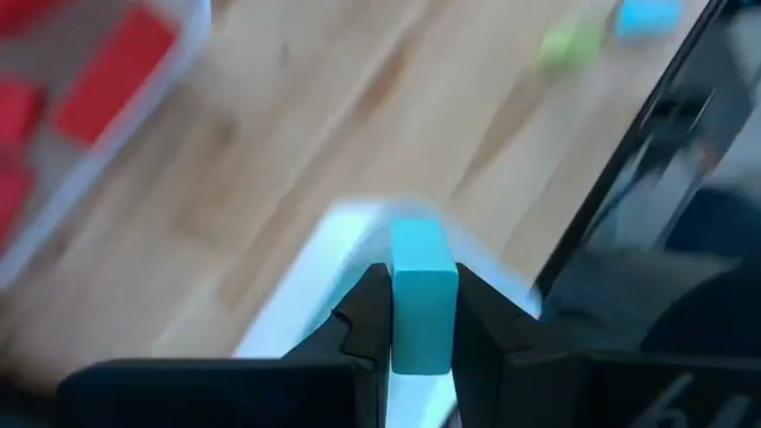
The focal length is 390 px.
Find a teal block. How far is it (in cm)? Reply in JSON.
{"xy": [423, 269], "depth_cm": 8.8}
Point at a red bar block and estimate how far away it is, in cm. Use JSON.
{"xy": [140, 41], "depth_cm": 17.6}
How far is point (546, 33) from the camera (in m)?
0.310
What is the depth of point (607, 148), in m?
0.361
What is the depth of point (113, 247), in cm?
20.8
